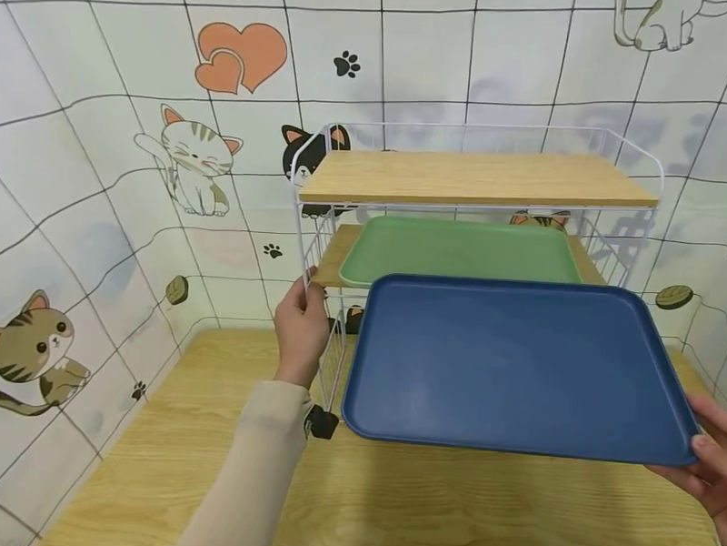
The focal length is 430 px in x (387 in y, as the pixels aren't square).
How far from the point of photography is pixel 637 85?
1.834 feet

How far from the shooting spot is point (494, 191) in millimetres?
474

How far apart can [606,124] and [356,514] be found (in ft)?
2.276

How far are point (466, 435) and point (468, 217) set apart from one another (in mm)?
437

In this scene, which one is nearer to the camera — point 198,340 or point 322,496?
point 322,496

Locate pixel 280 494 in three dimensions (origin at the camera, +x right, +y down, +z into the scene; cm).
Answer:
(-7.7, 23.1, 40.9)

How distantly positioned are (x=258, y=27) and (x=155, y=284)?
1.541 ft

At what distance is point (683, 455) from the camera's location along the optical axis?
32.0 cm

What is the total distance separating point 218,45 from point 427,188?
34.2 cm

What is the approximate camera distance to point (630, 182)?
0.486 metres

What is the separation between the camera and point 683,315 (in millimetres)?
750

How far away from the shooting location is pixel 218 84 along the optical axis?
0.605m

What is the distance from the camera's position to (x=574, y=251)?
0.583m

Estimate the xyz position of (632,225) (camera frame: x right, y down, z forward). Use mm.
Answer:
(453, -89, 685)

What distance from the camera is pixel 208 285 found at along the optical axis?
2.869ft

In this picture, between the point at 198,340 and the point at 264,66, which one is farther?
the point at 198,340

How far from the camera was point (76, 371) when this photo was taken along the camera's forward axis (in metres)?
0.618

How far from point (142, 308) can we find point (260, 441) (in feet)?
1.414

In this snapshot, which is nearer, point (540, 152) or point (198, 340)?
point (540, 152)

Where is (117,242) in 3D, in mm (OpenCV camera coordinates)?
(-354, -48, 672)

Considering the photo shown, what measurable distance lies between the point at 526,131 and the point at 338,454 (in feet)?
1.957
